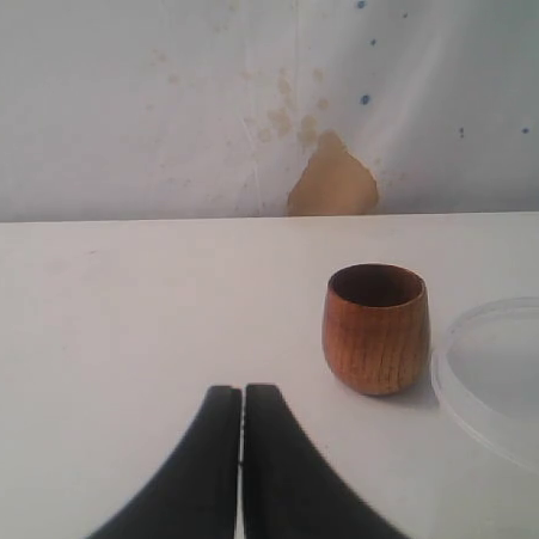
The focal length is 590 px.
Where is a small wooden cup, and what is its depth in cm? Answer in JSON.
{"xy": [375, 329], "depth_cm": 38.1}
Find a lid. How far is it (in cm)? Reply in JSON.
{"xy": [525, 367], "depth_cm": 42.7}
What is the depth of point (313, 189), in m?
0.700
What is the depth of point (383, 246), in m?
0.610
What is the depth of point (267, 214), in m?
0.728
